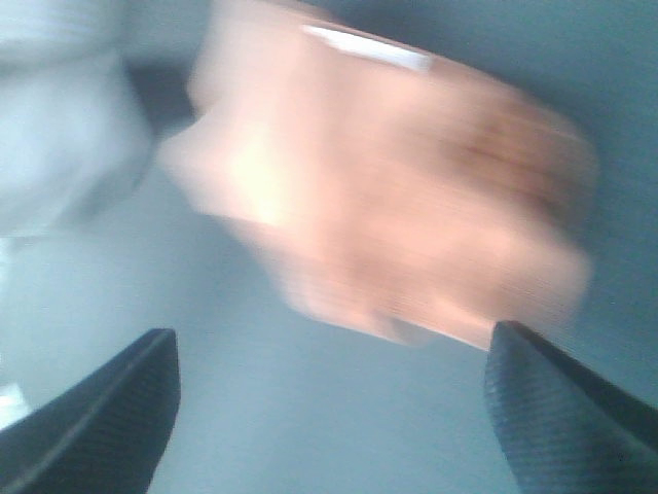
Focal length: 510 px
In camera coordinates, the point at column 535, row 219 has a depth of twenty-three centimetres.
The distance from the camera to the point at column 648, row 231 is twenty-one centimetres.
The z-distance from the camera to the point at column 272, row 432 is thirty-five centimetres.
The camera sees the point at column 277, row 316 at a depth of thirty-five centimetres.
